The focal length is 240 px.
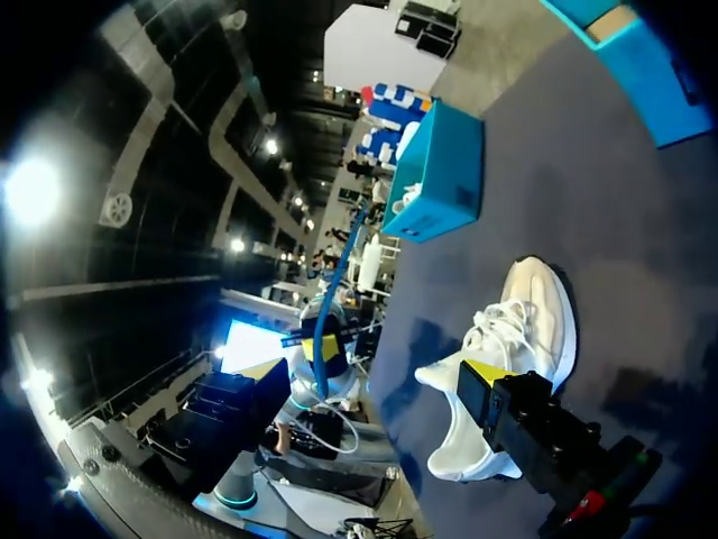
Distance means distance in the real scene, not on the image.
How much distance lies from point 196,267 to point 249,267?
198.5 cm

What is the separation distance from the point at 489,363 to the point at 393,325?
0.717 m

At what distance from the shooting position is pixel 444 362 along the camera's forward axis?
0.212m

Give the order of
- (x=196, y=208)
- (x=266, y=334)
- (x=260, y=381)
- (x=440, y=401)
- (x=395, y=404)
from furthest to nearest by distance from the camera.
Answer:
(x=196, y=208) → (x=266, y=334) → (x=395, y=404) → (x=440, y=401) → (x=260, y=381)

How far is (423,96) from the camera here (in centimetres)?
292.6

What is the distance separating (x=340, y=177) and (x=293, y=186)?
180.7cm

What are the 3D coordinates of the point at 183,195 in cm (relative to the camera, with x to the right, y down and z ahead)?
(-419.7, -176.0, 369.5)

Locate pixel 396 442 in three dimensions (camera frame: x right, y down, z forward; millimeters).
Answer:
(63, 478, 553)

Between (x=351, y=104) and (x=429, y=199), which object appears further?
(x=351, y=104)

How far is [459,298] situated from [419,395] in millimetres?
265

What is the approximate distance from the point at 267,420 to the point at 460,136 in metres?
0.607

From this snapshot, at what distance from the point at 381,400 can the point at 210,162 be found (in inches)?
237.45

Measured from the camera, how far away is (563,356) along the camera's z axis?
180mm

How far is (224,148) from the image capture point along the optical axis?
14.401 feet

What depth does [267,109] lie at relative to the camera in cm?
522.3

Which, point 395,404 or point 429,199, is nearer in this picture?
point 429,199

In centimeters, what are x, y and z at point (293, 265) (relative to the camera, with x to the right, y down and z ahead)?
(-255.3, -33.3, 711.0)

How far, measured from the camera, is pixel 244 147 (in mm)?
5085

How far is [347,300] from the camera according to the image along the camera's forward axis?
10.600 feet

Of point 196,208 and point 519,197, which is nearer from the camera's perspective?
point 519,197

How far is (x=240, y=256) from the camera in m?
6.549

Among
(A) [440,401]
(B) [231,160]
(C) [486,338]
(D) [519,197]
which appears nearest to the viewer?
(C) [486,338]

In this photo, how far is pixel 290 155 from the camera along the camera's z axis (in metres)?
6.842
